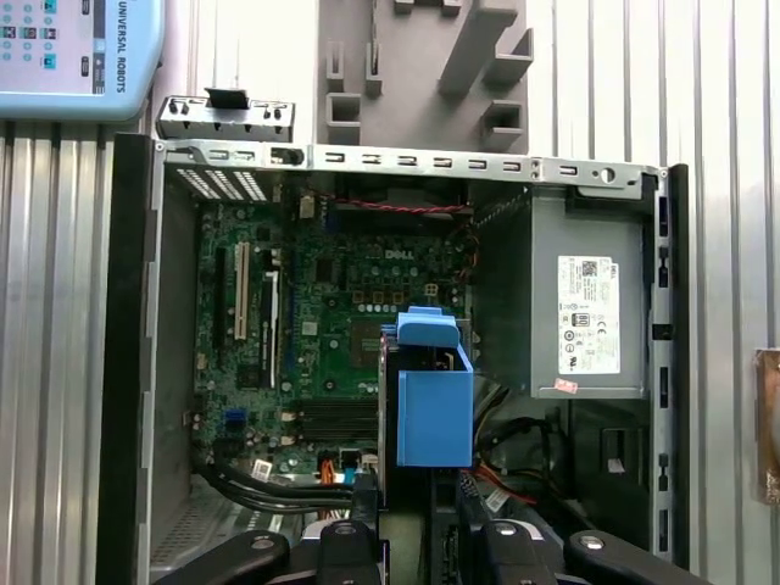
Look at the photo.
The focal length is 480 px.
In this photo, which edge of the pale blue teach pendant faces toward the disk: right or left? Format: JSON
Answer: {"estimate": "right"}
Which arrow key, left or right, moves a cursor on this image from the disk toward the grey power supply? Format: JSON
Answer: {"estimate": "right"}
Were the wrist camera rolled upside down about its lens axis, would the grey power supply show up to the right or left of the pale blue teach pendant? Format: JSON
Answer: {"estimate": "left"}
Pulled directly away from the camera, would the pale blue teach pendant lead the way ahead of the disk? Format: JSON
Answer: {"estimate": "yes"}
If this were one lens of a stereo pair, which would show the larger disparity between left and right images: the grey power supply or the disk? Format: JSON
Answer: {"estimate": "the disk"}
